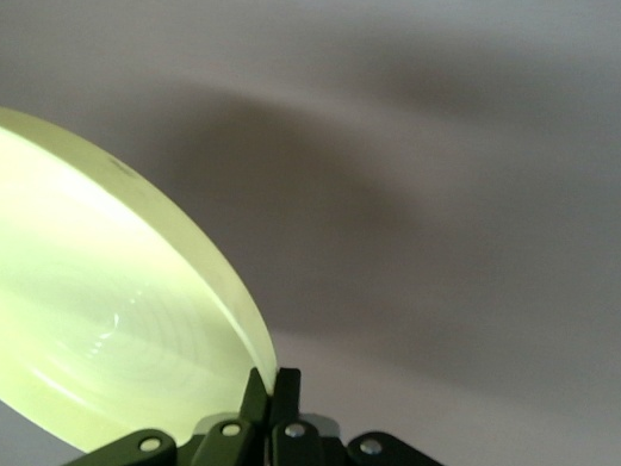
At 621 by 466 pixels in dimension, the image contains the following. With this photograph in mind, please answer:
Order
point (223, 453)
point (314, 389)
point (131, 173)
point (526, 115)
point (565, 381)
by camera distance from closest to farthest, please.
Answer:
point (223, 453) < point (131, 173) < point (526, 115) < point (565, 381) < point (314, 389)

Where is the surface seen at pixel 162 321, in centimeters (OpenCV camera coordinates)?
(-5.5, 3.3, 17.0)

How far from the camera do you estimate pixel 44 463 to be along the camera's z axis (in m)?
0.530

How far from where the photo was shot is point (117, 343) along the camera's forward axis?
0.610 feet

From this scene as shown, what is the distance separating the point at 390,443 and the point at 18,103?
364 mm

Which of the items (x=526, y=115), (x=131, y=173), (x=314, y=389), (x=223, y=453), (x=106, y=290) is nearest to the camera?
(x=223, y=453)

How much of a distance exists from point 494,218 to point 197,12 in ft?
0.758

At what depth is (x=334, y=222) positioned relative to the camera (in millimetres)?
326

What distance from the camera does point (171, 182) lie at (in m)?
0.343

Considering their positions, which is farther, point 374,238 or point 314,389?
point 314,389

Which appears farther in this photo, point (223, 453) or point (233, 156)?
point (233, 156)

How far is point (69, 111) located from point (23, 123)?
0.241 m

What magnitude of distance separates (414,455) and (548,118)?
0.763 ft

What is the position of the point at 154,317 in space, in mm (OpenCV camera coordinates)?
(-58, 31, 170)

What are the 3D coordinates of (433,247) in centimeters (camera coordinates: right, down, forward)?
(8.4, 1.0, 31.8)

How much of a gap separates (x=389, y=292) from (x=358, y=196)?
0.078m

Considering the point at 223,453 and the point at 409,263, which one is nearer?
the point at 223,453

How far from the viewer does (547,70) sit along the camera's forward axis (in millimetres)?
259

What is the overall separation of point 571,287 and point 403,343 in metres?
0.125

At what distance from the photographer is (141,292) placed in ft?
0.540

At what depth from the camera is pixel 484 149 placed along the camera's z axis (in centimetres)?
28.4

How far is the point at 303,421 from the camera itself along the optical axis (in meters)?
0.123

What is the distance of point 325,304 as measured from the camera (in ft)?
1.173
